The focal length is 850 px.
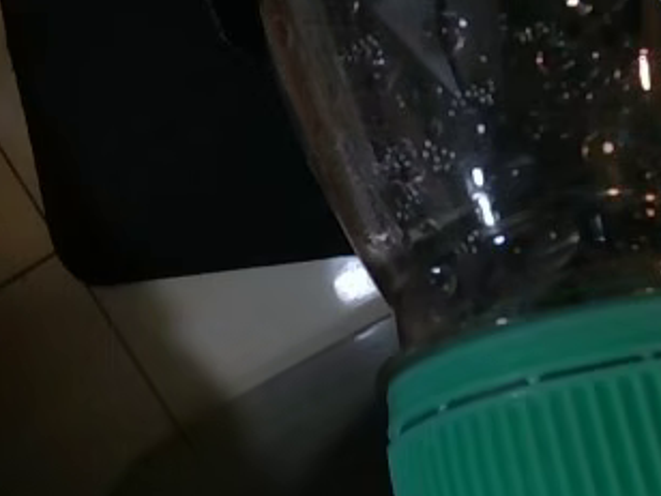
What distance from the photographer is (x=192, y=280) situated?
795 mm

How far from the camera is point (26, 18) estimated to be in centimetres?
76.0

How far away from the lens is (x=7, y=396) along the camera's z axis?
2.869ft

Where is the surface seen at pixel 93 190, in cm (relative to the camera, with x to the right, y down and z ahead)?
(-21.8, -5.4, 79.0)

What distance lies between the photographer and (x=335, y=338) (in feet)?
2.54

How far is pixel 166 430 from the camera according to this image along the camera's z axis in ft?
2.76

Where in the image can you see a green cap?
[621,462]

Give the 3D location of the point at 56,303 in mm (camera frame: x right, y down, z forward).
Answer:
(-263, 52, 835)

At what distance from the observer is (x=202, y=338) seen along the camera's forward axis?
0.81 m

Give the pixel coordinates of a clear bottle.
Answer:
(524, 127)

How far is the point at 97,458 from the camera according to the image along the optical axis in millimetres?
870

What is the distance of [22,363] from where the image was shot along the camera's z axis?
2.826ft
